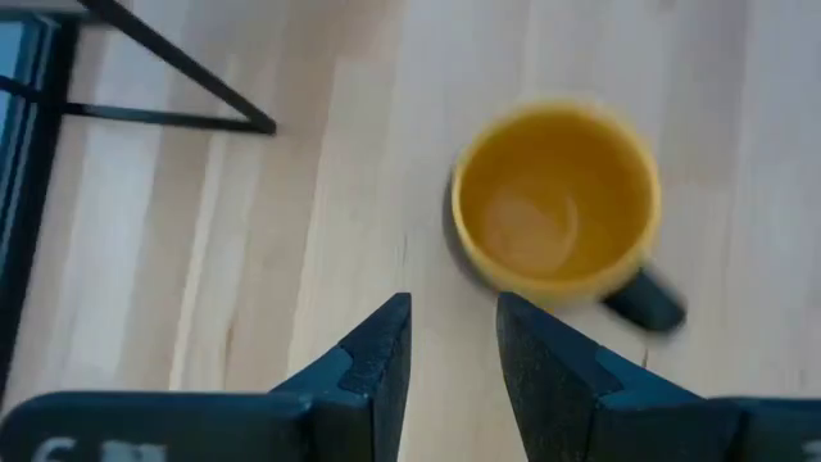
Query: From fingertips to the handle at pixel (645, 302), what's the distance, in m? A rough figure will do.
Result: around 0.20 meters
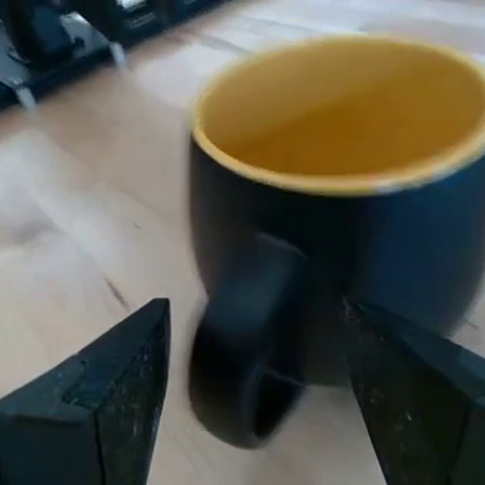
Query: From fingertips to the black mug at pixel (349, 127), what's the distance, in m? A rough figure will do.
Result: around 0.10 meters
